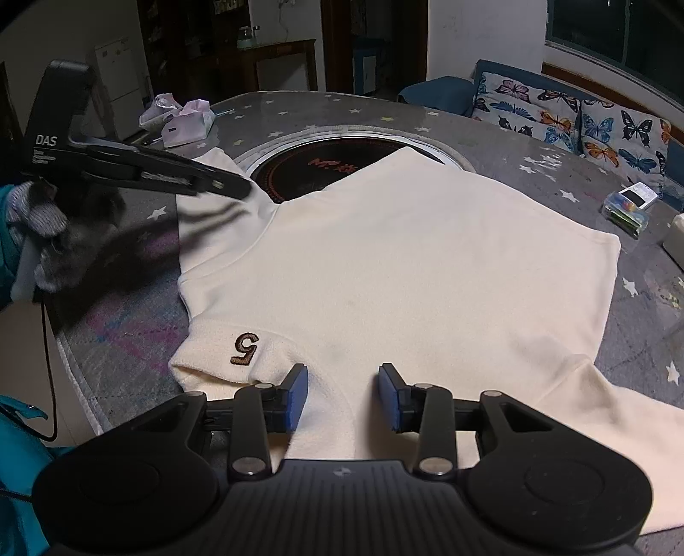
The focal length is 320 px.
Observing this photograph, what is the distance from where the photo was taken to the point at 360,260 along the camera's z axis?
0.753ft

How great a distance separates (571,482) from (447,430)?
33 millimetres

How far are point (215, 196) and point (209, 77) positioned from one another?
3.172 metres

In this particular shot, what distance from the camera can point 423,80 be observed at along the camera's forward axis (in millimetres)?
1811

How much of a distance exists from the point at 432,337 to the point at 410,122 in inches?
17.30

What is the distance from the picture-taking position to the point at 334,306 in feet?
0.651

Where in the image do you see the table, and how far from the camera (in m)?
(535, 184), 0.327 m

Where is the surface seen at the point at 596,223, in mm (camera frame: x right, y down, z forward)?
(295, -84, 273)

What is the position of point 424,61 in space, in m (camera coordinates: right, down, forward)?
(0.571, -1.612, 1.696)

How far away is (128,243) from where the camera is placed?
0.281 meters

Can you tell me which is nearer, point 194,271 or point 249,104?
point 194,271

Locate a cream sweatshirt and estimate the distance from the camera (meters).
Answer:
(406,265), 0.225 meters

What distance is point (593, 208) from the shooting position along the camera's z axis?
11.68 inches

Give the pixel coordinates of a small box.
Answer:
(629,210)

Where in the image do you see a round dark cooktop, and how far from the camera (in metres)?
(325, 167), 0.361 metres

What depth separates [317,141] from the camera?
0.424 meters

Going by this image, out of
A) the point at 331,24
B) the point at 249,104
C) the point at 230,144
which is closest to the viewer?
the point at 230,144

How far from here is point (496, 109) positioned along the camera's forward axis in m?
1.372

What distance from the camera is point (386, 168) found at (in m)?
0.334

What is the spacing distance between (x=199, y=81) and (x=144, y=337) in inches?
135.24

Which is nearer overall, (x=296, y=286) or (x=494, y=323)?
(x=494, y=323)
